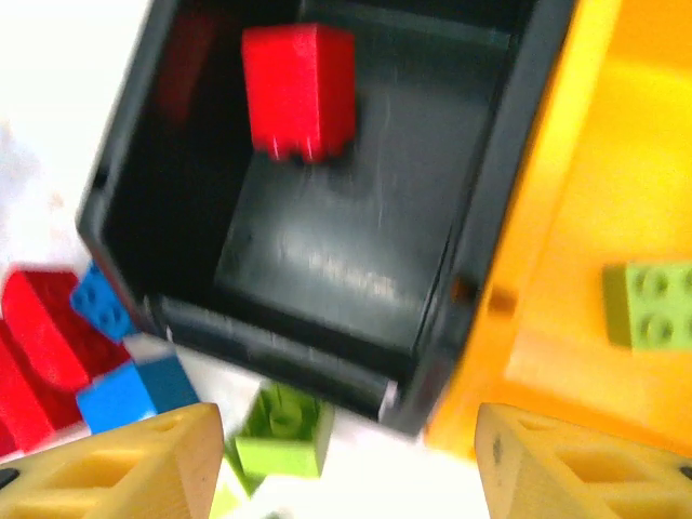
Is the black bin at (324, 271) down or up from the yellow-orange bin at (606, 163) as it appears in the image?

down

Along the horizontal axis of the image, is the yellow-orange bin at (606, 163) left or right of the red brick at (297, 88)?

right

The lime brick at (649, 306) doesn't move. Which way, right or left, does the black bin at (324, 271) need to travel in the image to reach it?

right

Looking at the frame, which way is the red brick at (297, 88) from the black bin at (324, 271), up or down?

up

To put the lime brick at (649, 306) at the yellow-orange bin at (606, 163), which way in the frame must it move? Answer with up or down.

up

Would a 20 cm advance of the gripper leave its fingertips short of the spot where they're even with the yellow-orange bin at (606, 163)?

no

